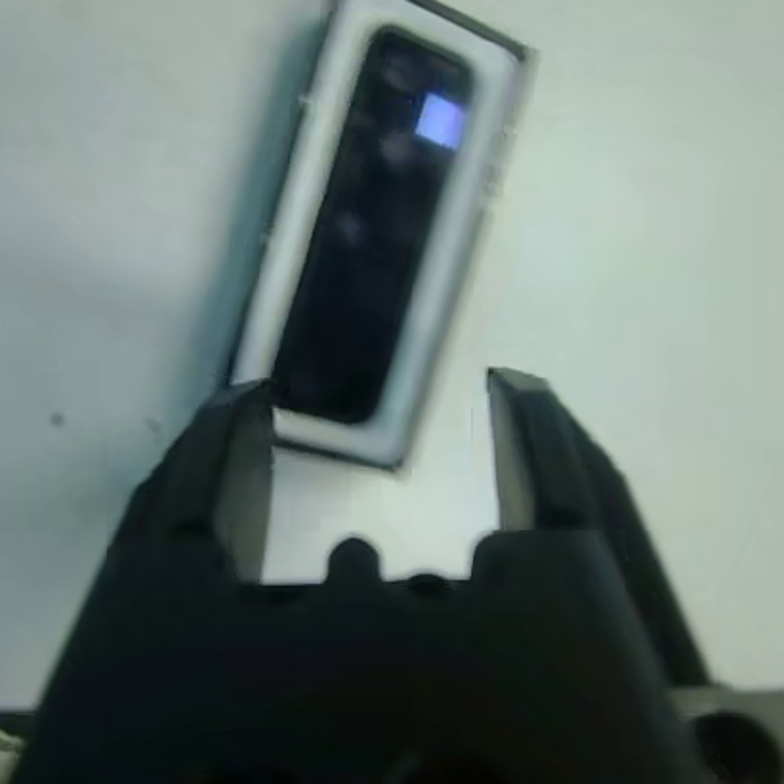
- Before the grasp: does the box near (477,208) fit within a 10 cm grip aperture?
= yes
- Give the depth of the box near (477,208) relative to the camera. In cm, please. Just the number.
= 13.0
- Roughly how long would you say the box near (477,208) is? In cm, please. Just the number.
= 10.3
